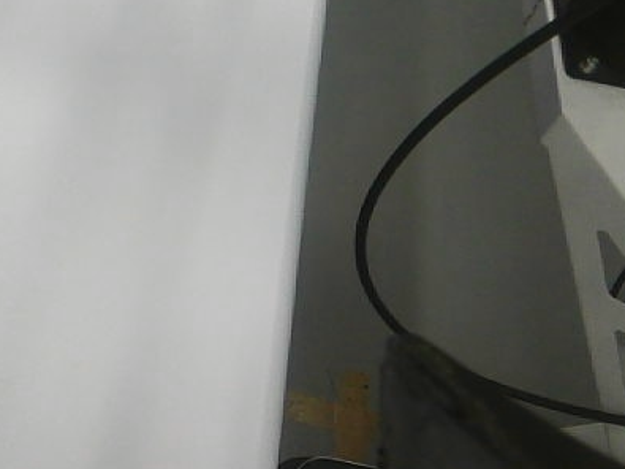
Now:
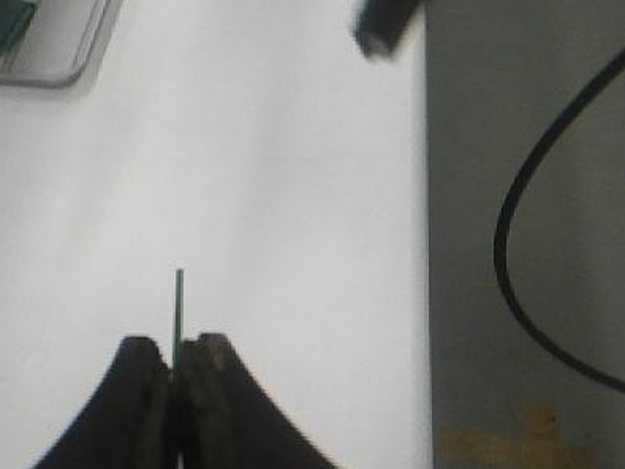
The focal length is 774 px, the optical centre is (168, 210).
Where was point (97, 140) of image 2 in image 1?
out of view
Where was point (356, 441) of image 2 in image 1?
[203, 397]
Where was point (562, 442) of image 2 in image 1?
[371, 409]
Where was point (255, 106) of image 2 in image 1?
[143, 37]
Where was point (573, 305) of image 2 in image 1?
[399, 284]
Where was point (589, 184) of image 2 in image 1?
[430, 175]
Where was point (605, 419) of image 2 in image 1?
hidden
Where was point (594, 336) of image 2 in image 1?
[412, 315]
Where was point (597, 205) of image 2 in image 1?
[434, 195]
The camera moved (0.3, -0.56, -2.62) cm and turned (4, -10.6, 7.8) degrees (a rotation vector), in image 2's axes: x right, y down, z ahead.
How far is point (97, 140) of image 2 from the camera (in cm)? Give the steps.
In image 1: out of view, so can't triangulate
Estimated depth: about 40.7 cm
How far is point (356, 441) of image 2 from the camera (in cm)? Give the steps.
In image 1: (203, 397)
Lens distortion: small
With the camera's turn undone = (203, 397) rotated by (-4, 10.6, -7.8) degrees = (382, 445)
Disparity in x = 382 - 356 = 26 px
Pixels from centre = 382 - 168 = 214 px
Depth = (focal length * move right - pixels from centre * move ahead) / disparity = (774 * 0.3 - 214 * (-2.62)) / 26 = (232.2 - (-560.68)) / 26 = 792.88 / 26 = 30.5 cm
